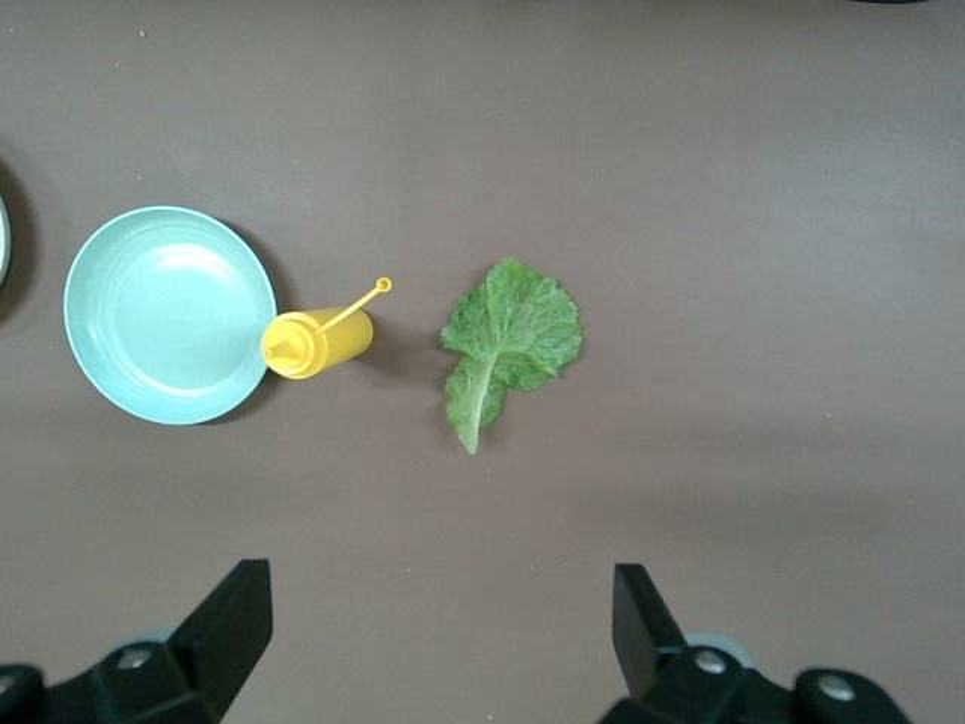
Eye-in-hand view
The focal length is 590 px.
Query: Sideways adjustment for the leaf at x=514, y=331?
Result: right by 4.0 centimetres
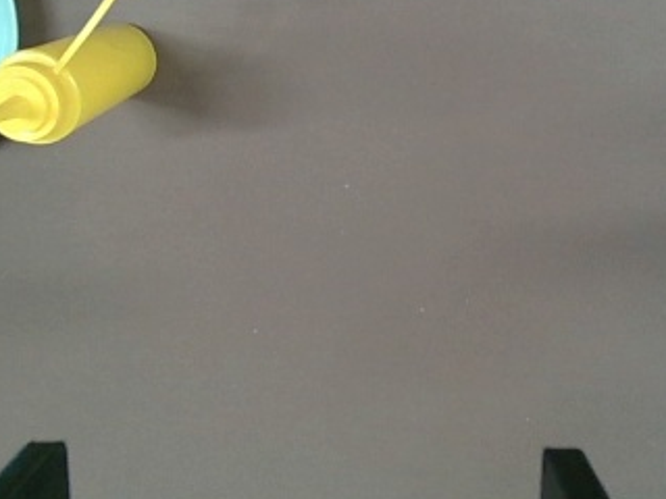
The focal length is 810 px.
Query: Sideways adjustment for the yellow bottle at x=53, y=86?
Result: left by 13.7 centimetres
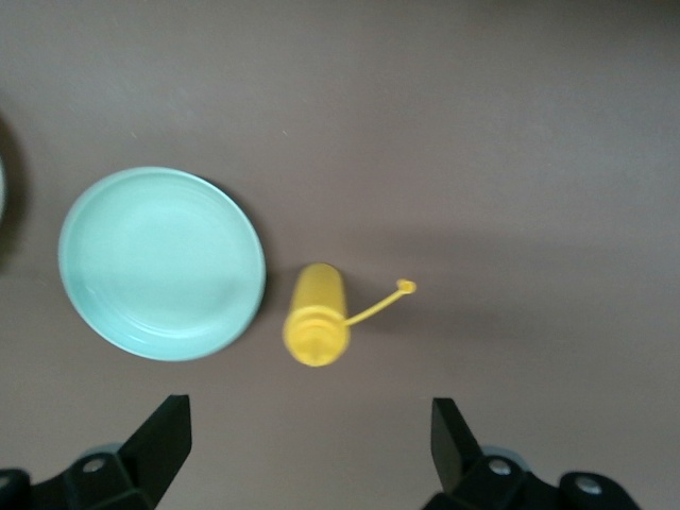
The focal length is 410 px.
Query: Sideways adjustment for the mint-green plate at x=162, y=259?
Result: left by 17.5 centimetres
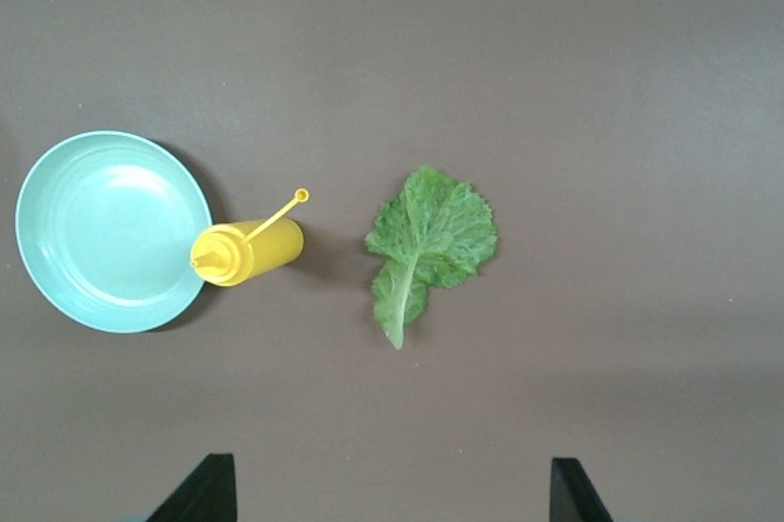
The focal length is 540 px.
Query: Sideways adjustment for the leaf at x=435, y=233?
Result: right by 1.6 centimetres
